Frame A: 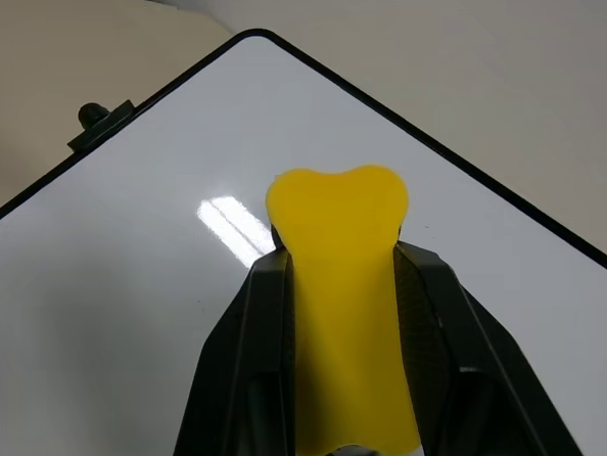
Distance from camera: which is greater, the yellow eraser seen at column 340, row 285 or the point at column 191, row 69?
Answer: point at column 191, row 69
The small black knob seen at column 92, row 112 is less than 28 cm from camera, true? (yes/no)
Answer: Yes.
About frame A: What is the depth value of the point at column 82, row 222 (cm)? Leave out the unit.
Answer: 15.7
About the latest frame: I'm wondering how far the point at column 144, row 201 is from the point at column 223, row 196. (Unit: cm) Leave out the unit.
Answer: 3.2
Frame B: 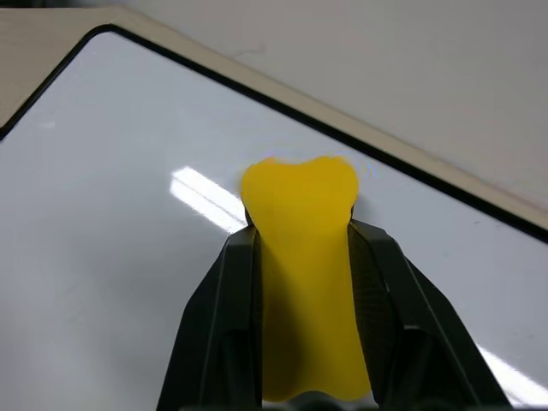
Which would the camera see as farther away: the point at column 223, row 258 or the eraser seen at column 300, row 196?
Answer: eraser seen at column 300, row 196
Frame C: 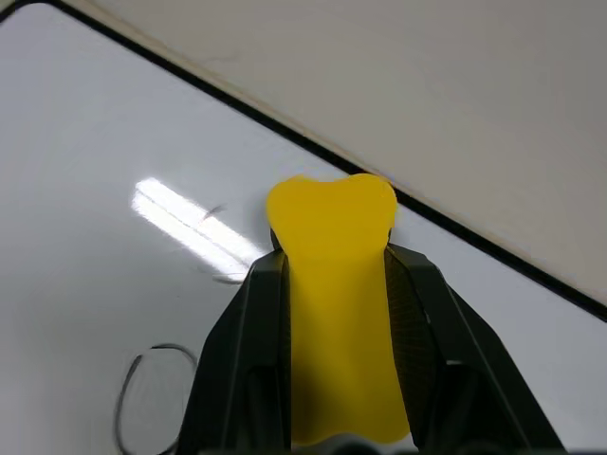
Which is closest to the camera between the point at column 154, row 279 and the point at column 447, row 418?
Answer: point at column 447, row 418
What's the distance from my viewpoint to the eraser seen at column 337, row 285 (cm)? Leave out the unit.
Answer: 9.3
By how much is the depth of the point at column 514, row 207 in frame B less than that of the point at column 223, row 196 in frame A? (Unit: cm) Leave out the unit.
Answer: 3.2
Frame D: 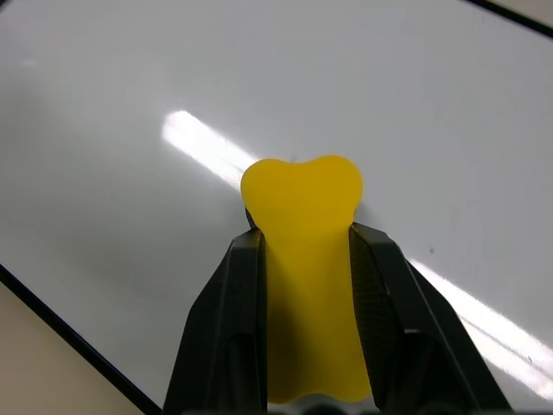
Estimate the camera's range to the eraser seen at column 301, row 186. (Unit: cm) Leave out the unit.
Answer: 10.0
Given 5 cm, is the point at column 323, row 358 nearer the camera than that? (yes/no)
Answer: No.
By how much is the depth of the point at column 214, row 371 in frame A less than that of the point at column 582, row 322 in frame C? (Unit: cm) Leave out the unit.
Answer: 4.8
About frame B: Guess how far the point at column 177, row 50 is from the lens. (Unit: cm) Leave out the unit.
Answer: 15.5
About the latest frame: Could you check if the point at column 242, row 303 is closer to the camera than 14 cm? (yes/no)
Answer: Yes.
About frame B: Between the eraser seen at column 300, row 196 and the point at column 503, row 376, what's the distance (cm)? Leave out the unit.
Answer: 8.4
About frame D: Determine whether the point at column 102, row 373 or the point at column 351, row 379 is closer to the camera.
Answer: point at column 351, row 379
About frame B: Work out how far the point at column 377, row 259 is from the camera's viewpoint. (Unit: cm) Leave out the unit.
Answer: 7.3
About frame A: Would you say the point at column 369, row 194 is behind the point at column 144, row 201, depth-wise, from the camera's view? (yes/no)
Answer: No.
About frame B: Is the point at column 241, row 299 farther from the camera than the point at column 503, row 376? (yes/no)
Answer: No.
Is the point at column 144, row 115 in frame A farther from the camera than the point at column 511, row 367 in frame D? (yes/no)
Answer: Yes.
